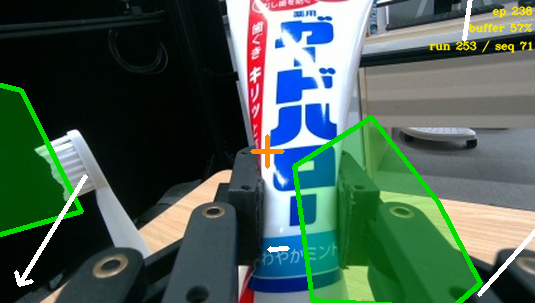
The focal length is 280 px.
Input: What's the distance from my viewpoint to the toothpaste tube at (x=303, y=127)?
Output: 86 millimetres
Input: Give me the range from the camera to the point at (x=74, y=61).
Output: 1062 millimetres
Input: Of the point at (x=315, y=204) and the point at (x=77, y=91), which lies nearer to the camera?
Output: the point at (x=315, y=204)
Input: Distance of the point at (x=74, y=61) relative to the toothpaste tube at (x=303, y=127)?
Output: 1284 millimetres
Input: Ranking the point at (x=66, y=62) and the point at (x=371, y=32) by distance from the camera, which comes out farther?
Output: the point at (x=371, y=32)
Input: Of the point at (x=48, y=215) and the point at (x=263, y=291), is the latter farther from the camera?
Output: no
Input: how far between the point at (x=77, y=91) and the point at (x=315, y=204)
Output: 1293 millimetres
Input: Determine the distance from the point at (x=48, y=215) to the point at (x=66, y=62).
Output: 594 millimetres
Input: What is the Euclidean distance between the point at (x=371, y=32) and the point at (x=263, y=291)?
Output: 1419 millimetres
